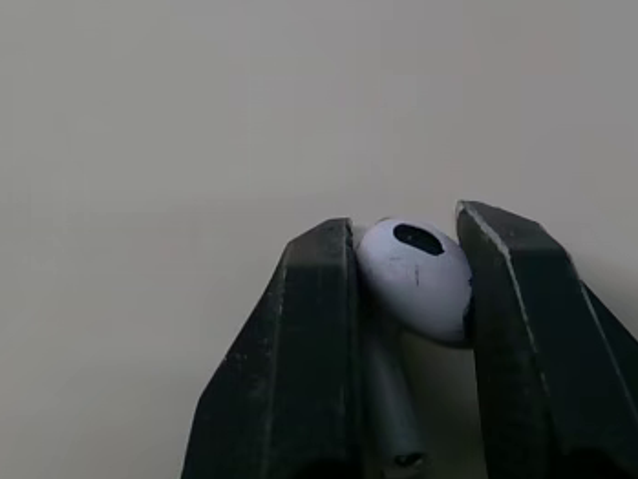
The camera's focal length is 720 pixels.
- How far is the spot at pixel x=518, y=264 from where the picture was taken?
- Estimated at 0.075 meters.
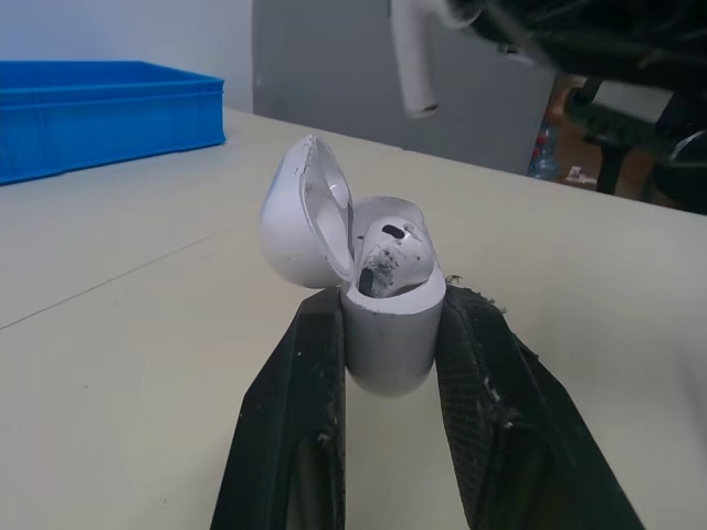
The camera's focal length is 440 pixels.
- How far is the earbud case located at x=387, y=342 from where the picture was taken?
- Estimated at 0.078 meters.
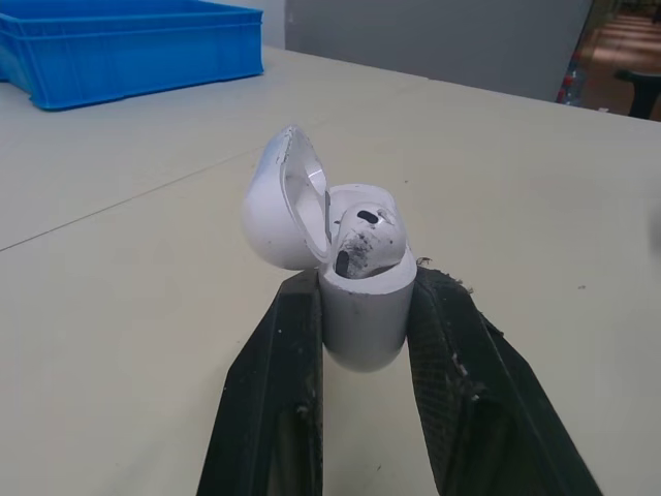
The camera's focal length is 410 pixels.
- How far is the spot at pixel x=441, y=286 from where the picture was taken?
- Estimated at 0.077 meters.
